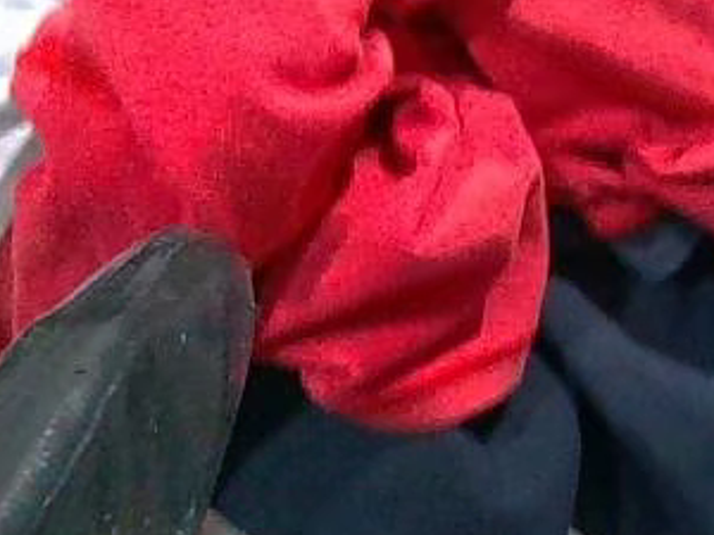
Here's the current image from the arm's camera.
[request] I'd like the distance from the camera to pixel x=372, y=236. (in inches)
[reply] Roughly 7.8 inches from the viewpoint.
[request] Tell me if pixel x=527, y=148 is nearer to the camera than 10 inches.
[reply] Yes
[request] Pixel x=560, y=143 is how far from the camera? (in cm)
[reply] I'd say 23.6 centimeters.
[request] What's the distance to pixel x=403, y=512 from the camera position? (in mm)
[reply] 222 millimeters, roughly.
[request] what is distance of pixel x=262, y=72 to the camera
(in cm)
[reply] The depth is 19.0 centimeters.
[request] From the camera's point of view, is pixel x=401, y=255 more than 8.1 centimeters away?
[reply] Yes
